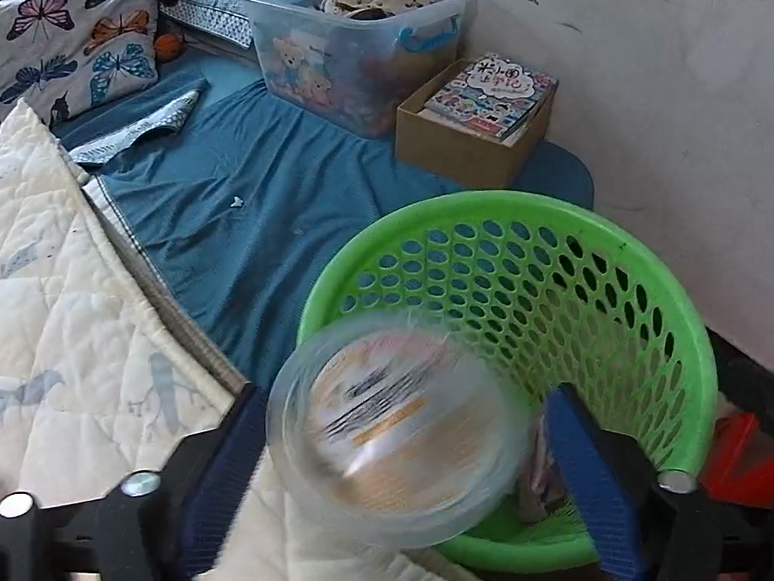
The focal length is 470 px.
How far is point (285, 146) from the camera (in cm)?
84.3
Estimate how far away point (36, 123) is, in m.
0.333
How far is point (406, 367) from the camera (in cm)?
12.8
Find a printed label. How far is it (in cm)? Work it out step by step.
Location: (398, 437)
Opposite edges: (321, 458), (470, 389)
Size in the image = √((470 − 321)² + (458 − 389)²) = 164 px
Actual size ≈ 4.4 cm
Distance = focal length × actual size / size in the image = 470 × 4.4 / 164 = 12.6 cm
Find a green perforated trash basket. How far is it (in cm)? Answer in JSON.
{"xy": [627, 284], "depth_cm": 34.1}
